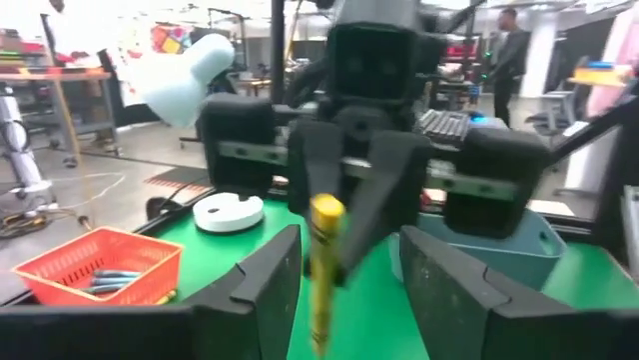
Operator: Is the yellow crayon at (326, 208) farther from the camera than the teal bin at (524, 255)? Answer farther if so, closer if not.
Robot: Closer
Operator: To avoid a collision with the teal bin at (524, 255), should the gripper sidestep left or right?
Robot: Left
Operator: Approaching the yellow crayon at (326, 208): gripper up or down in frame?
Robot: Up
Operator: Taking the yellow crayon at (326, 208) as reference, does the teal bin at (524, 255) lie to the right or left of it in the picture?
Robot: Right
